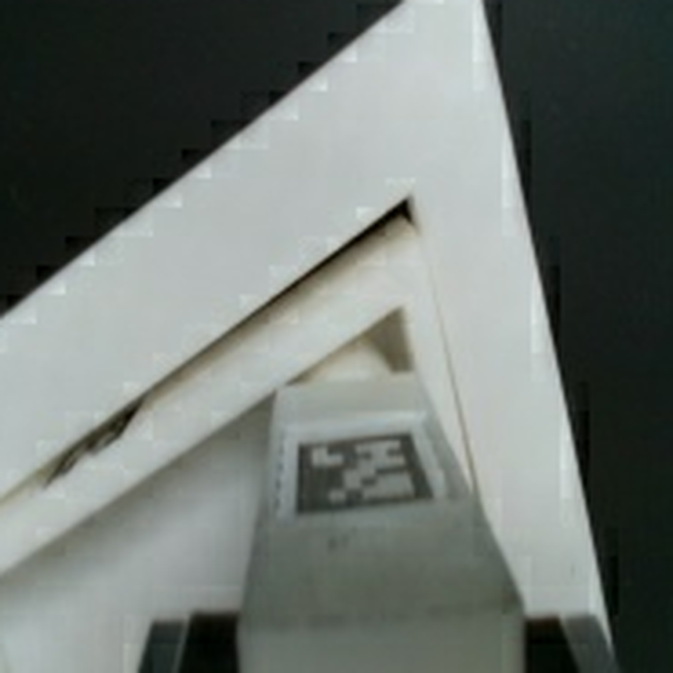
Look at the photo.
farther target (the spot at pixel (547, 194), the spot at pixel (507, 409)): The spot at pixel (547, 194).
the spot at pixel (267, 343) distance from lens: 0.118 m.
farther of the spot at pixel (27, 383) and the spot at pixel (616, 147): The spot at pixel (616, 147).
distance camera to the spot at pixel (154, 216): 0.115 m.
